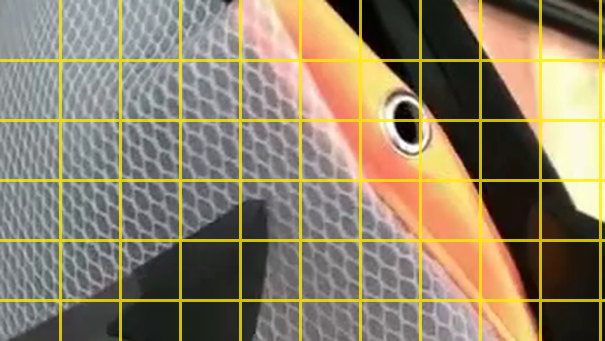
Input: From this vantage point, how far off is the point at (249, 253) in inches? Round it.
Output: Maybe 4 in.
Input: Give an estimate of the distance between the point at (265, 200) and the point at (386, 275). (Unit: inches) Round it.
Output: I'd say 1 in.
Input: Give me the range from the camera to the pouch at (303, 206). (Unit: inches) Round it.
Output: The pouch at (303, 206) sits about 4 in away.
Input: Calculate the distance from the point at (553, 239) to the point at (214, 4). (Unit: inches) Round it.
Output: Somewhere around 3 in.
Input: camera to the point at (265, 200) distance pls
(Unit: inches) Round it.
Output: Its depth is about 4 in.
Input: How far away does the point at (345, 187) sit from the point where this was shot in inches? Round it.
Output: Roughly 4 in from the viewpoint.
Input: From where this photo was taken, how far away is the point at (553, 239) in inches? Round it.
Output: Its depth is about 4 in.
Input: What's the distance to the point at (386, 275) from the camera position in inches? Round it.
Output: The depth is 4 in.
